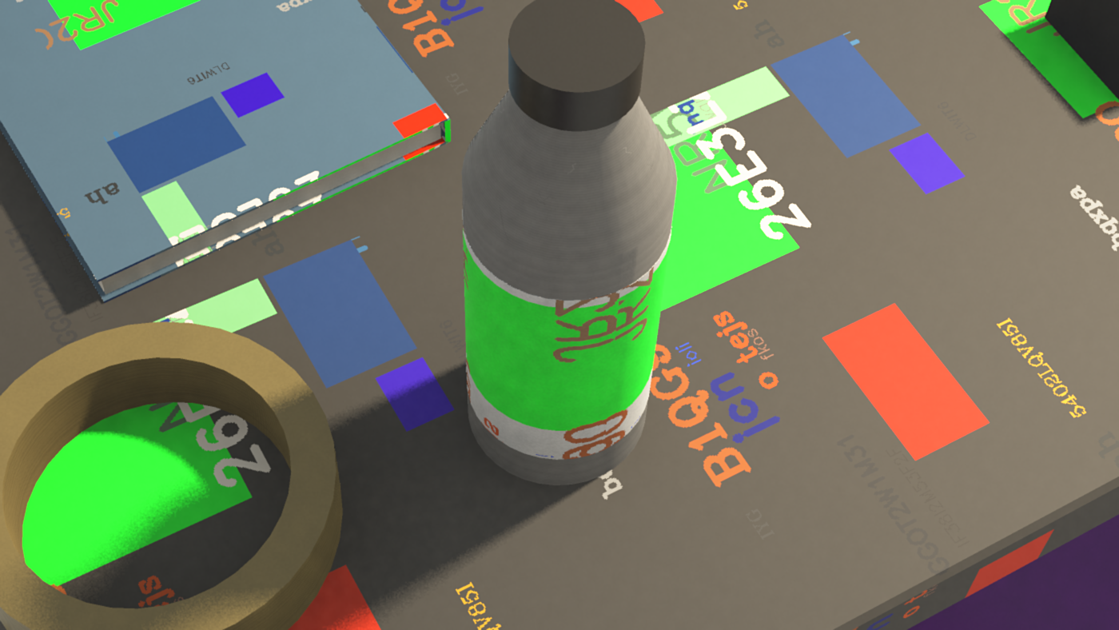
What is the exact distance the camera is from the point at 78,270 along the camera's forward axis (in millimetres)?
538

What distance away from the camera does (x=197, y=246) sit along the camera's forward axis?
1.772 feet

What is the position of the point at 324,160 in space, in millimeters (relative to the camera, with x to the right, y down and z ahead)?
(-73, -48, 549)

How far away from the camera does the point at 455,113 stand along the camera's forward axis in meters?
0.577

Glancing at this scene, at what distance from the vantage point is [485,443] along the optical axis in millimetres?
501

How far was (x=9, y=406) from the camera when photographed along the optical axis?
48.3cm

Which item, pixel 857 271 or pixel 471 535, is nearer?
pixel 471 535

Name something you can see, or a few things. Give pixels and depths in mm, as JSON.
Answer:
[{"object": "bottle", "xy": [565, 246], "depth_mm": 410}]

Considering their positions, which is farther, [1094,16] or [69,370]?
[1094,16]

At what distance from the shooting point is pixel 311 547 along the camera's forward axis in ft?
1.515

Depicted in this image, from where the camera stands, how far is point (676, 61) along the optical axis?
0.593m

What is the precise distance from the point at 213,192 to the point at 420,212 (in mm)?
64

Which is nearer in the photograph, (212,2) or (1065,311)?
(1065,311)

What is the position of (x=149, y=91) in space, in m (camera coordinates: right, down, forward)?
(-0.131, -0.071, 0.563)

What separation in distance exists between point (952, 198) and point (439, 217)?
6.42 inches

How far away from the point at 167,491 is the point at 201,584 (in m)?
0.031

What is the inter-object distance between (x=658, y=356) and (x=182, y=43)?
7.41 inches

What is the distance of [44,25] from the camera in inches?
22.74
